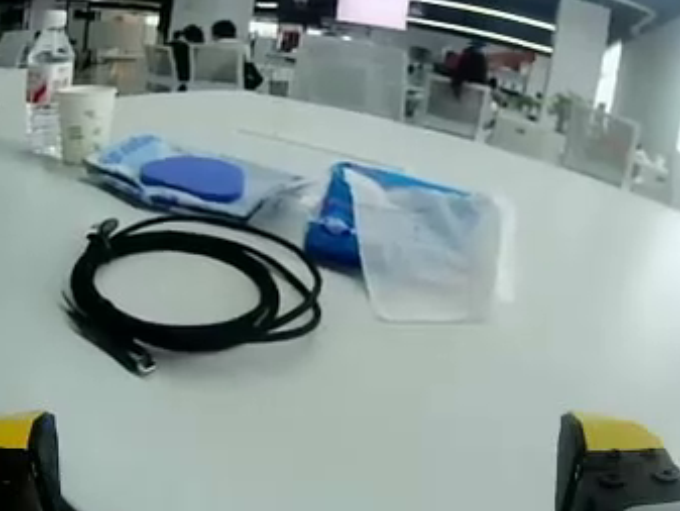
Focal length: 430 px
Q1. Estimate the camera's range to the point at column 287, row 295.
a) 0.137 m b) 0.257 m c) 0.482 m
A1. b

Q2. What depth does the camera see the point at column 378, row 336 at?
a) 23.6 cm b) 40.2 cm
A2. a

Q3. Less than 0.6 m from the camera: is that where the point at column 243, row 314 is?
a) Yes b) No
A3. a

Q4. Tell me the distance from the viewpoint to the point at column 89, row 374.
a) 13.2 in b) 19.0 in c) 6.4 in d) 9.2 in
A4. c

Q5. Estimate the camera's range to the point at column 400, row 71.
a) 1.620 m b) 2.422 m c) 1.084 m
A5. a

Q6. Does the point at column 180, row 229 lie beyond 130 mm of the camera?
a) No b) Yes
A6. b

